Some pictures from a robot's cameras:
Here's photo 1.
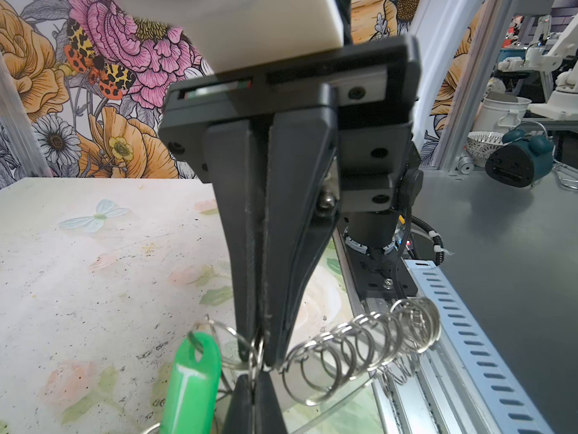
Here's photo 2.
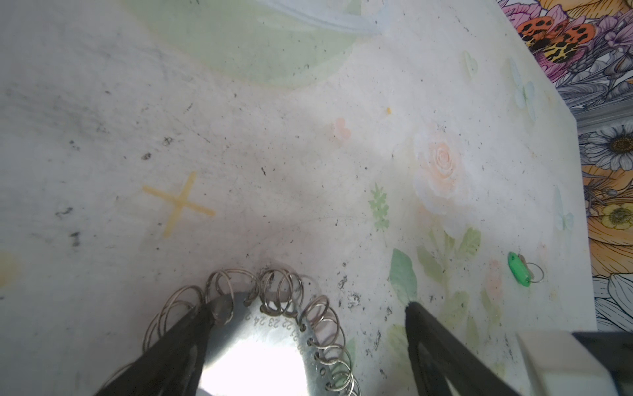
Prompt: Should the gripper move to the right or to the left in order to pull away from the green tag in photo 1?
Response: Right.

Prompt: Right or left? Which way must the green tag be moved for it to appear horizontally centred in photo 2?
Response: Left.

